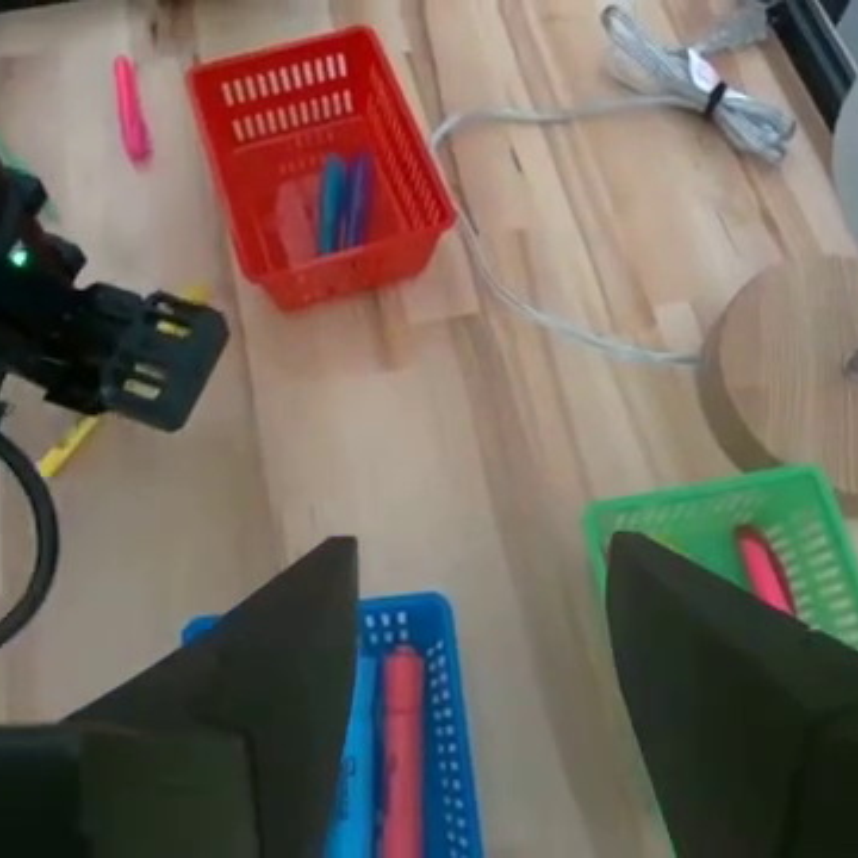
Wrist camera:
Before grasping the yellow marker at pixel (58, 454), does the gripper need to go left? yes
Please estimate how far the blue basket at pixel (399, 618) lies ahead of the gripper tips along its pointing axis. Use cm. 19.0 cm
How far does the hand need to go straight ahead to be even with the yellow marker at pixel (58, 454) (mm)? 284 mm
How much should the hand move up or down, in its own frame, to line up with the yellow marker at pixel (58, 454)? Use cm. down: 9.8 cm
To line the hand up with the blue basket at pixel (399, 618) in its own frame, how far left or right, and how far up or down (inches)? left: 0.7 in, then down: 5.4 in
